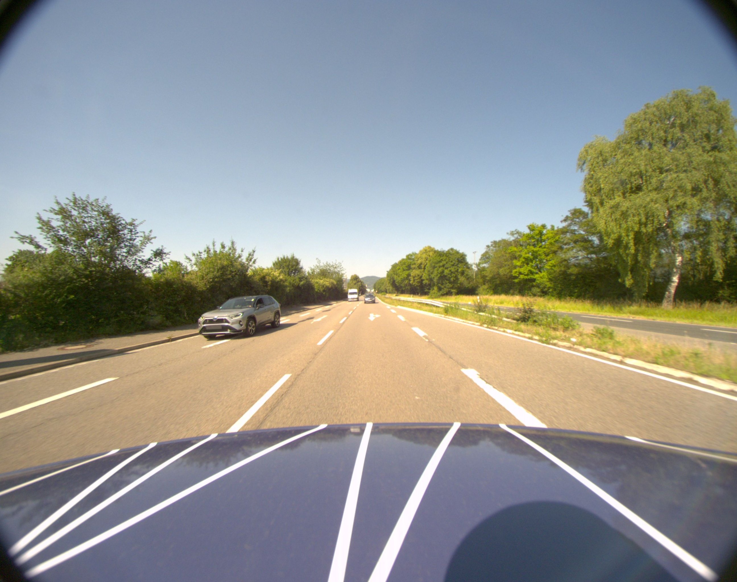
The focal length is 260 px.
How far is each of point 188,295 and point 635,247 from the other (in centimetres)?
3092

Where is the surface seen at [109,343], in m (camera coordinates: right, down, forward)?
(-9.74, 1.84, 9.66)

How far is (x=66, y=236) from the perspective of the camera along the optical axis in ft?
32.2

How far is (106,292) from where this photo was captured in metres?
10.6

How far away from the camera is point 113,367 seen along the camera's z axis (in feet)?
22.7

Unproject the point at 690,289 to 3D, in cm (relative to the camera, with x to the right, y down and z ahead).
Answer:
(2804, -42, 2263)

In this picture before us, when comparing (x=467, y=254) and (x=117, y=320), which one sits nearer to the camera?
(x=117, y=320)

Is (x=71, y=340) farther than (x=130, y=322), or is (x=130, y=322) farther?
(x=130, y=322)

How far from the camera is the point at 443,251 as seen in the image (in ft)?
205

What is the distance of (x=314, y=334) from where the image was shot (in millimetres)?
11060

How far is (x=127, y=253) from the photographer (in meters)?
11.3

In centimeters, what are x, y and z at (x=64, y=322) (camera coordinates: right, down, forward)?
(-1087, 100, 920)

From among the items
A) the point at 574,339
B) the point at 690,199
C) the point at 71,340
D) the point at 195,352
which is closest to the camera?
the point at 574,339

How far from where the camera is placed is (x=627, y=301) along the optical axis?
2697 cm

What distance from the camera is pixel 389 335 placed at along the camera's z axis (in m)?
10.2

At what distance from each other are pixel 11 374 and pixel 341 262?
58.4 meters

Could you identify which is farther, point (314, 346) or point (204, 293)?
point (204, 293)

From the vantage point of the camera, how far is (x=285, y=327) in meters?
13.8

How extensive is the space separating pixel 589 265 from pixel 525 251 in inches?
512

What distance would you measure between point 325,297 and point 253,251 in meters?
27.8

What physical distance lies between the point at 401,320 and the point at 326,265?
47.4 m

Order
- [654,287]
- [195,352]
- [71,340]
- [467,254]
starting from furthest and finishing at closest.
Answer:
[467,254] → [654,287] → [71,340] → [195,352]

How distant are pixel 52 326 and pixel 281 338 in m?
7.63
